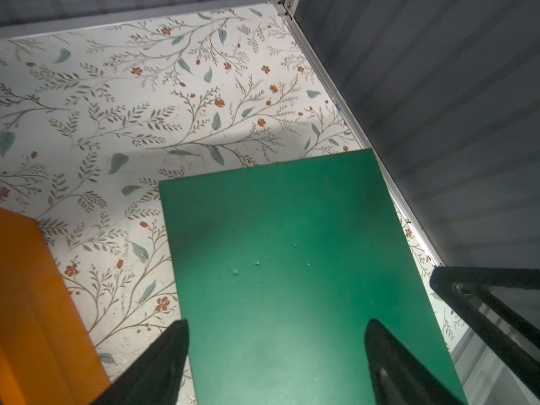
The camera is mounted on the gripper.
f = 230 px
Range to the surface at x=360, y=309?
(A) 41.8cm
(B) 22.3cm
(B) 22.3cm
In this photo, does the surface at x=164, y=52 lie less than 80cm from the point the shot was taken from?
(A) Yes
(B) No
(A) Yes
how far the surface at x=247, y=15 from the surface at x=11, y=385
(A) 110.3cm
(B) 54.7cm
(B) 54.7cm
